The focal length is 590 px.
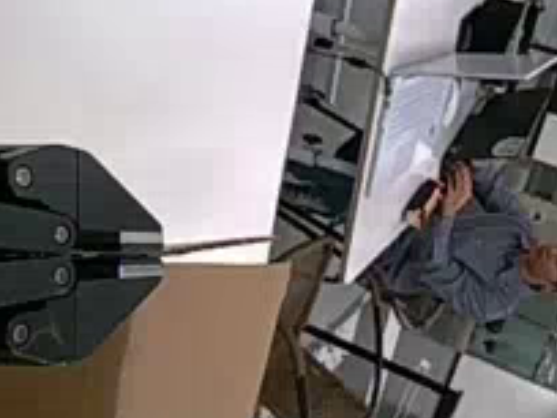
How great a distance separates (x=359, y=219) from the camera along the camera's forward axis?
115.2cm

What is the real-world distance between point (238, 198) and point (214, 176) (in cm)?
5.0

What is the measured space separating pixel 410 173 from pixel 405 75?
1.189ft

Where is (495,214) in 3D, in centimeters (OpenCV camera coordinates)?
(75.6, 1.5, 197.3)

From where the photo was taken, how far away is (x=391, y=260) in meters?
2.002

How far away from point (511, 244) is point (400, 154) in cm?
90.5

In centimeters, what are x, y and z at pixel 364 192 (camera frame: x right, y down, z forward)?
(16.7, -3.1, 113.0)

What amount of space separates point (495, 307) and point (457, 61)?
3.411ft

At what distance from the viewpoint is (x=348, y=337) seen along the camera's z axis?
4113 mm

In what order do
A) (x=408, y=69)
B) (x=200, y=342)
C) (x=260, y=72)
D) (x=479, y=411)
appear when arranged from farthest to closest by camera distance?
(x=479, y=411) > (x=408, y=69) > (x=260, y=72) > (x=200, y=342)

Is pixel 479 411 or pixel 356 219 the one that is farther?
pixel 479 411

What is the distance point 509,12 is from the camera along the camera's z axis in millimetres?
1394

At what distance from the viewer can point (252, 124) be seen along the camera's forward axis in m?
0.505

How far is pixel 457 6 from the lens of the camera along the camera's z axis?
1.223m

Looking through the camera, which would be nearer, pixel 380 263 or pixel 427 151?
pixel 427 151

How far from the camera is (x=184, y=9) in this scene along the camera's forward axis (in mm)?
391

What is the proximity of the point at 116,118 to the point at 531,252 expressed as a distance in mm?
1747

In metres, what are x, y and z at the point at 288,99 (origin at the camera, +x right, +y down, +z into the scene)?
(0.011, -0.096, 0.539)

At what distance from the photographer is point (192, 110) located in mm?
431

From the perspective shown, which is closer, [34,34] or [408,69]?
[34,34]

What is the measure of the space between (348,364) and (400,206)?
10.500ft

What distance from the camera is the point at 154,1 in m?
0.367

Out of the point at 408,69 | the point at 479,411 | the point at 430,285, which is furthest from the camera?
the point at 479,411
